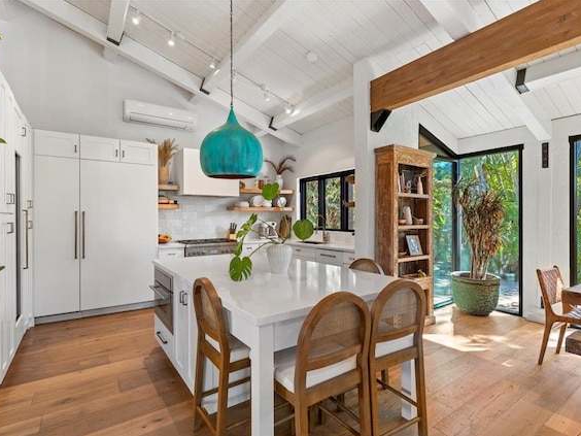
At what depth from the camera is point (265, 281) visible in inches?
80.4

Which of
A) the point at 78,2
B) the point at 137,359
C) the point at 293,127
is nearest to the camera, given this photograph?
the point at 137,359

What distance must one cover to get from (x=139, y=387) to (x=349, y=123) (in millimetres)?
3918

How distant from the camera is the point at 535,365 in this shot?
105 inches

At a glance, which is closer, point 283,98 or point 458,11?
point 458,11

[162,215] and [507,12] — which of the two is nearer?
[507,12]

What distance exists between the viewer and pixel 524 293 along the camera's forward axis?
12.8 feet

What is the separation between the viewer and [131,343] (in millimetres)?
3233

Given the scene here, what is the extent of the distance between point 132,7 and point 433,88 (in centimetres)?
330

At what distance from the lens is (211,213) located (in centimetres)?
541

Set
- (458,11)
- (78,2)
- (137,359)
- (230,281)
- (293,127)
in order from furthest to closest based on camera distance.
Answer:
(293,127), (78,2), (137,359), (458,11), (230,281)

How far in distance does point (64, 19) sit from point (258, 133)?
2.80m

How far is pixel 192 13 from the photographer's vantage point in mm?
3544

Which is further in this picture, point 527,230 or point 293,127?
point 293,127

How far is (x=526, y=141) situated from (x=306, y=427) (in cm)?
419

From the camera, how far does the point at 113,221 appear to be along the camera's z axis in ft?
13.6

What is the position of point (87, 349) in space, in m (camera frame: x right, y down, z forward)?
(-1.87, 1.22, 3.11)

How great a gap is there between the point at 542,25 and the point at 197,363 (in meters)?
3.08

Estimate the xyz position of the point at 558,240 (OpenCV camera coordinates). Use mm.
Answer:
(3091, 262, 3642)

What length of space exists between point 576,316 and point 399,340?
6.55 ft

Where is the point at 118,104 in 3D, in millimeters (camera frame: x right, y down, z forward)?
(-2392, -1584, 4688)

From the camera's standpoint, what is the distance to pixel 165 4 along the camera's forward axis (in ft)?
11.6

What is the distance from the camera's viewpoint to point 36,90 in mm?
4228
